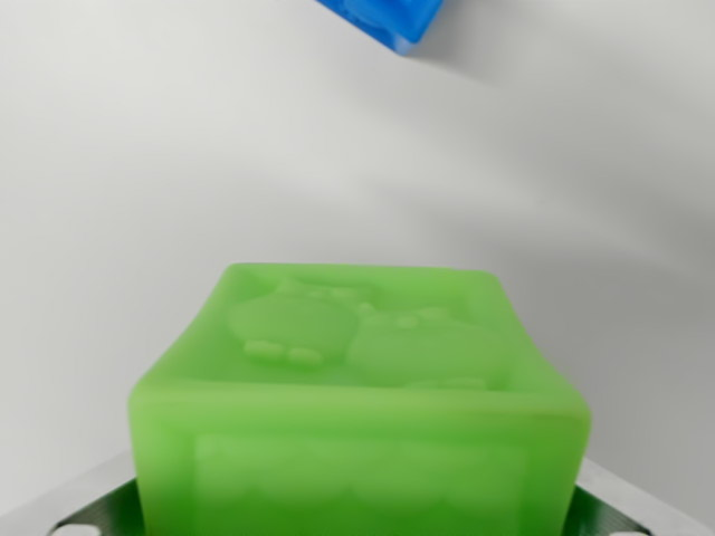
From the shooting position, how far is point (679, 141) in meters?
0.230

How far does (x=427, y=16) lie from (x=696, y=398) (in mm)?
211

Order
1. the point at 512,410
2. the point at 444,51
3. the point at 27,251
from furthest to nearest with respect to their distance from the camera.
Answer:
the point at 27,251
the point at 444,51
the point at 512,410

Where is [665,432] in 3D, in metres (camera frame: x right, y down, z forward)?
(0.140, 0.076, 0.267)

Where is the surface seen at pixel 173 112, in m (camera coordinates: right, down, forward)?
(-0.077, -0.063, 0.226)

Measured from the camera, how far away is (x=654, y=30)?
21.8 cm

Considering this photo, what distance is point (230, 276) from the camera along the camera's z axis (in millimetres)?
101

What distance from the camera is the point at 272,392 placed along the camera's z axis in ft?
0.230

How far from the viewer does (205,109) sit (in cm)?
22.6

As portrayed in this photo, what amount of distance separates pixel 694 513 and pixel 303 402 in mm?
288

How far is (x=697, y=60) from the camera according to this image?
0.221 meters

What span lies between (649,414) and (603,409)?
0.022 metres

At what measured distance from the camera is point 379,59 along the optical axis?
0.221 metres

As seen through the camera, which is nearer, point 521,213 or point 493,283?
point 493,283

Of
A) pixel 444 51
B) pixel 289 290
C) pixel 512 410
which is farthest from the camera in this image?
pixel 444 51

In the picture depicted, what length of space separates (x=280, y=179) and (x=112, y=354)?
111mm

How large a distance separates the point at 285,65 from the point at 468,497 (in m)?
0.188

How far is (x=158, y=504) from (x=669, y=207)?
23.0cm

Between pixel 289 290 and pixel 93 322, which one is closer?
pixel 289 290

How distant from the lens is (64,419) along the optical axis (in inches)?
10.43

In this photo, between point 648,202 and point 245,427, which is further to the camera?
point 648,202

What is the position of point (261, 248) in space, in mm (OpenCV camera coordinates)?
(-45, -9, 242)

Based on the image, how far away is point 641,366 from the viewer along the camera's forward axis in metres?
0.257
